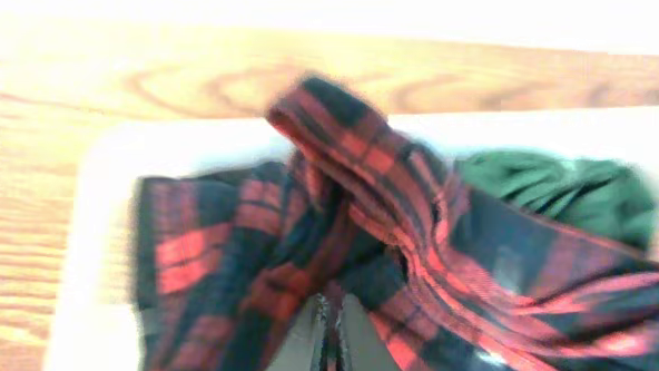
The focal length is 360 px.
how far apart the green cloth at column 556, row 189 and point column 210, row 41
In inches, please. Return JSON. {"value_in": 14.7}
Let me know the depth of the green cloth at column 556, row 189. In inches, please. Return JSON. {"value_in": 10.2}
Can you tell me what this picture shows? A blurry close-up shows a rumpled red and dark plaid cloth with a green bunched item beside it, resting on a white surface over light wood, with a dark gripper at the bottom edge.
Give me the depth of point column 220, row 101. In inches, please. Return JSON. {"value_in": 14.9}
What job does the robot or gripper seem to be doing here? It seems to be handling a piece of cloth, perhaps to fold it or pick it up.
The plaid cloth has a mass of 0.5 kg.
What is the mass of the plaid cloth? The plaid cloth has a mass of 0.5 kg.
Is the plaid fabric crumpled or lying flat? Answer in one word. Crumpled
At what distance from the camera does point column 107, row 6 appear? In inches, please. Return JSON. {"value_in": 16.0}
